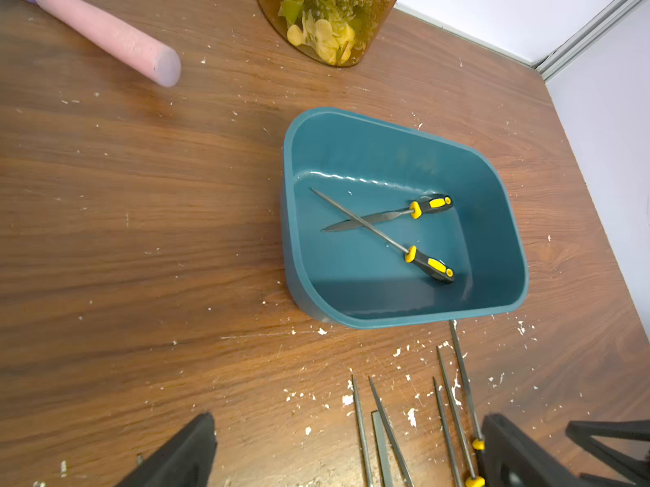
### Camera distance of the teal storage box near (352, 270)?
It's 26.0 cm away.

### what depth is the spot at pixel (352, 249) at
26.7 cm or so.

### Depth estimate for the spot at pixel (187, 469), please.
It's 7.7 cm away.

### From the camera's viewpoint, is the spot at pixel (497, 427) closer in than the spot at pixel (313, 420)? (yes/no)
Yes.

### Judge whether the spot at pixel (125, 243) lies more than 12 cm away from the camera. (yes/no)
Yes.

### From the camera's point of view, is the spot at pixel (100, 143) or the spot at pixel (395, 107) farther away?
Probably the spot at pixel (395, 107).

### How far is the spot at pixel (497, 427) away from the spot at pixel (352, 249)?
I'd say 19.9 cm.

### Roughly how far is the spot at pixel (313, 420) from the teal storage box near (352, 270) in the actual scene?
Roughly 12.3 cm in a straight line.

